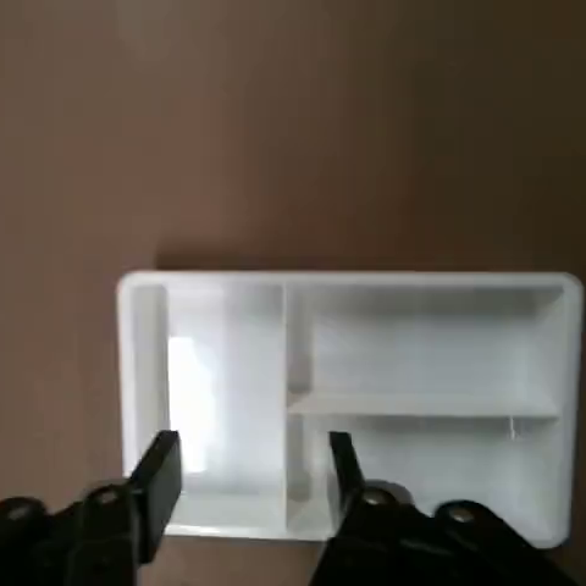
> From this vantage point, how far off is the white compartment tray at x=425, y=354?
Approx. 265 mm
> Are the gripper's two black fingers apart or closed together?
Apart
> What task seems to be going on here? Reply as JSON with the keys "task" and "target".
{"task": "positioning the gripper over an object", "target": "white divided tray"}
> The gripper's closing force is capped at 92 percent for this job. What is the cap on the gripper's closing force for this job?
The gripper's closing force is capped at 92 percent.
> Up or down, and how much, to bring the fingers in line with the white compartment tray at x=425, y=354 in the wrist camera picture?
6 mm up
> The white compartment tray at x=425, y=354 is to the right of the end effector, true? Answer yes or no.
Yes
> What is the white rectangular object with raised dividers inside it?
A compartment tray
